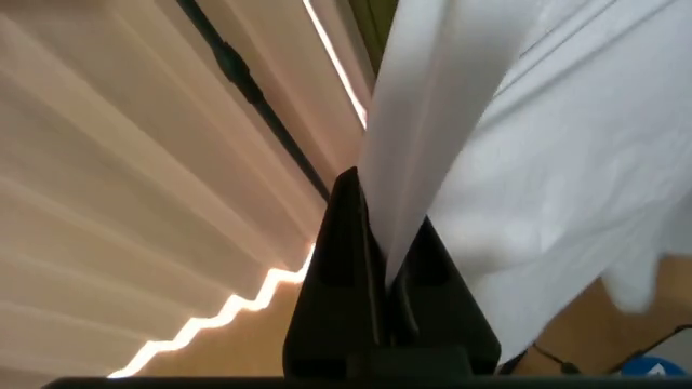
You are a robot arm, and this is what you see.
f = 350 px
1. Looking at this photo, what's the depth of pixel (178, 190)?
0.871 meters
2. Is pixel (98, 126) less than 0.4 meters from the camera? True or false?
false
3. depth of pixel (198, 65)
0.672 meters
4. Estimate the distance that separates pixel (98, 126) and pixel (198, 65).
0.236 meters
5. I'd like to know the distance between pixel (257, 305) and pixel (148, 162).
0.697 meters
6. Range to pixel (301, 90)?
0.798 meters
